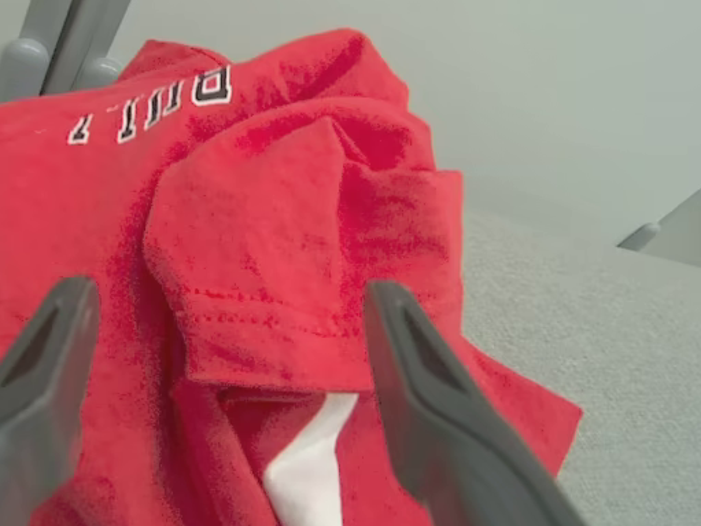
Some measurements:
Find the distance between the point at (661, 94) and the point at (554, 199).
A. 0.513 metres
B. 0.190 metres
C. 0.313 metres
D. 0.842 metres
B. 0.190 metres
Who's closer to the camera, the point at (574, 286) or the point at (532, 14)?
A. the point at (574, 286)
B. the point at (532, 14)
A. the point at (574, 286)
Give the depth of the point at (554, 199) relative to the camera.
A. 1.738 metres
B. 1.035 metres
B. 1.035 metres
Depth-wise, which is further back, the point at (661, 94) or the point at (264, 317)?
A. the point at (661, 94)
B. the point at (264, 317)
A. the point at (661, 94)
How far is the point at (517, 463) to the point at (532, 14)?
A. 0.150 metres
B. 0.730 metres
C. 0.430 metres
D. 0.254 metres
B. 0.730 metres
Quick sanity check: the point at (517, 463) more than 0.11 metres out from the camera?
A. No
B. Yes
A. No
